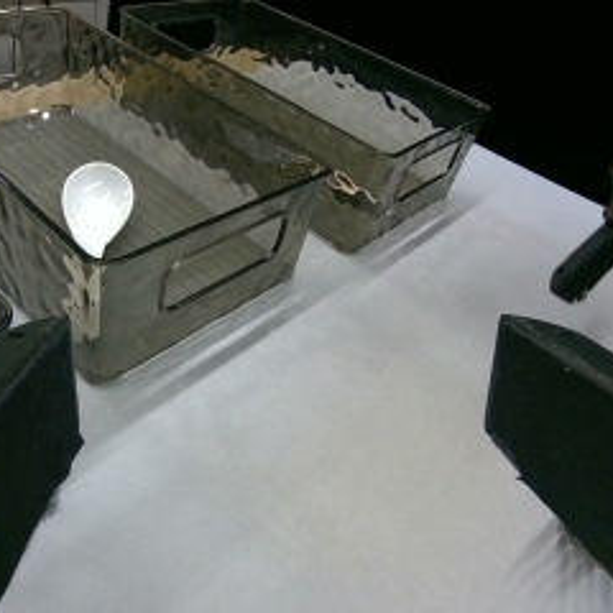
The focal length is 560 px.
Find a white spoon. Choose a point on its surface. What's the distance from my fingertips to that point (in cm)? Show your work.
Where the fingertips would meet: at (287, 343), depth ≈ 11.4 cm
White spoon: at (98, 190), depth ≈ 34.0 cm
Ahead = object depth − fingertip depth = 34.0 − 11.4 = 22.6 cm
Right of the fingertips ≈ -9.6 cm
Down from the fingertips ≈ -7.9 cm
Total distance = √(ahead² + right² + down²) = √(22.6² + (-9.6)² + (-7.9)²) = 25.8 cm
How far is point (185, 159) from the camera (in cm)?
37.9
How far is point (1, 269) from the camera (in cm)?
28.0
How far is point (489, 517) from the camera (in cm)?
24.8
